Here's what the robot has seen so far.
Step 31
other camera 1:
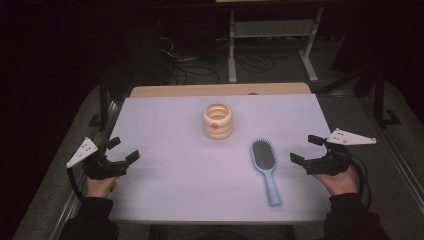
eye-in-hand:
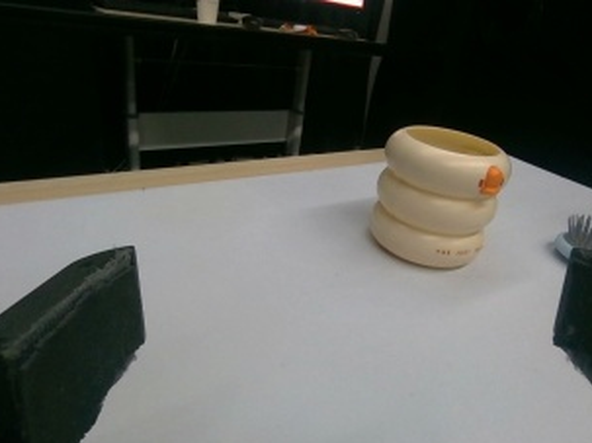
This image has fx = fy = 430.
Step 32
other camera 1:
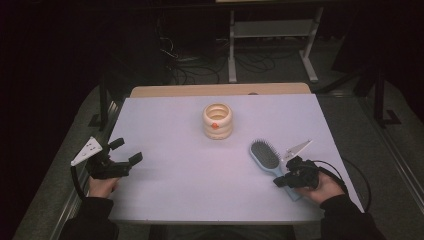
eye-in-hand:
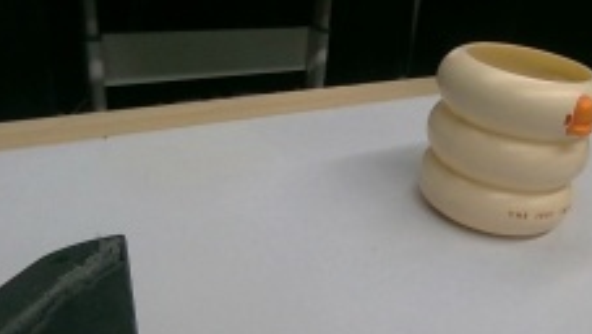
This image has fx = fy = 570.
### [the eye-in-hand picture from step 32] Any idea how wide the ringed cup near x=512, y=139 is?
approx. 9.6 cm

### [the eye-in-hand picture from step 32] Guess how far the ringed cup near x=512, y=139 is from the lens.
approx. 32.0 cm

